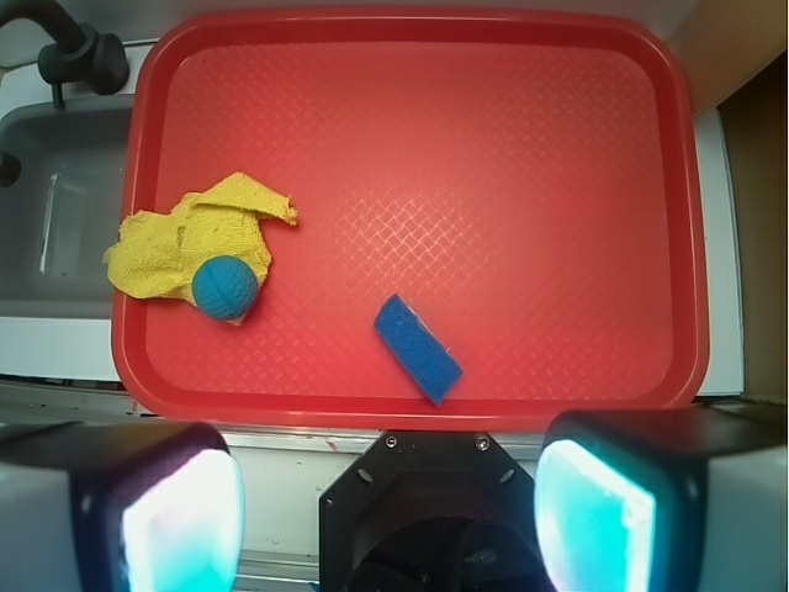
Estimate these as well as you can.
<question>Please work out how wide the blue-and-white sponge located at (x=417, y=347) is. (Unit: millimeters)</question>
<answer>28 mm</answer>
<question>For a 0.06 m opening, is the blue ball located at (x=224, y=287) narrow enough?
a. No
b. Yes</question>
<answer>b.</answer>
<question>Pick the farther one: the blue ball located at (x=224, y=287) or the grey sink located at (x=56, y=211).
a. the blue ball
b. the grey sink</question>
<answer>b.</answer>
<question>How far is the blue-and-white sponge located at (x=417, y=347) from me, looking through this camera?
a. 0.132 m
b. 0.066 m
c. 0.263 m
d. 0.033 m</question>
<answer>c.</answer>
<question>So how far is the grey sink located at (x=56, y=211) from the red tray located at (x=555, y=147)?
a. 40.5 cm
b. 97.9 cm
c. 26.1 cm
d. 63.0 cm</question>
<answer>a.</answer>
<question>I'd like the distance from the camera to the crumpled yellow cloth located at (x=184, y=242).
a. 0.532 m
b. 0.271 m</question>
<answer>b.</answer>
